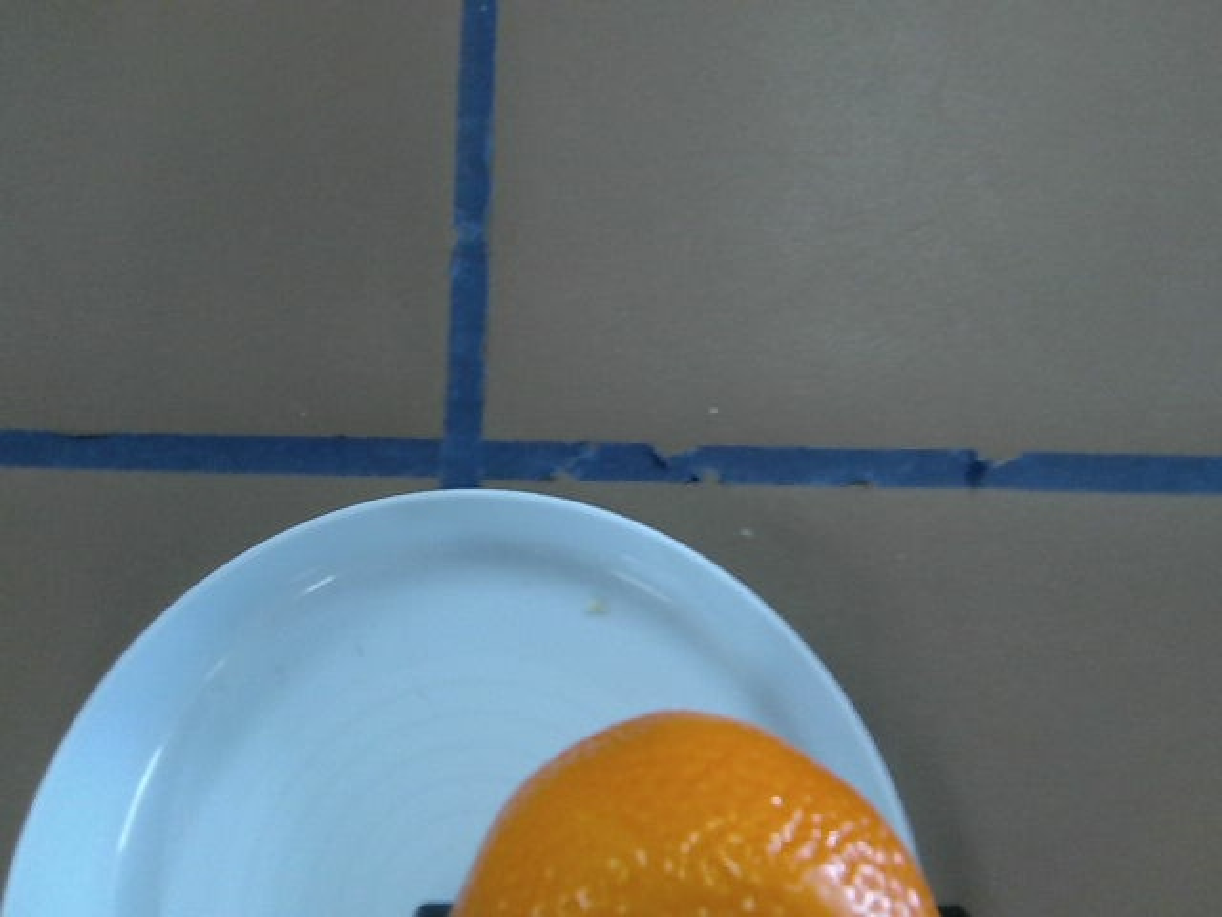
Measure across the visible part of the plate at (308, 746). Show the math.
Actual size ≈ 16.6 cm
Edges: (55, 756), (809, 647)
Apparent size = sqrt((809 - 55)^2 + (756 - 647)^2) = 762 px
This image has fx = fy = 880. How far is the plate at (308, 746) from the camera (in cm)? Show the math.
Depth = focal length * actual size / apparent size = 880 * 16.6 / 762 = 19.2 cm
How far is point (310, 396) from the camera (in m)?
0.225
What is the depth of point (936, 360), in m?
0.224
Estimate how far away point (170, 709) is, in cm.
20.0
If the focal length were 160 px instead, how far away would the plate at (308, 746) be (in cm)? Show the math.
Depth = focal length * actual size / apparent size = 160 * 16.6 / 762 = 3.5 cm
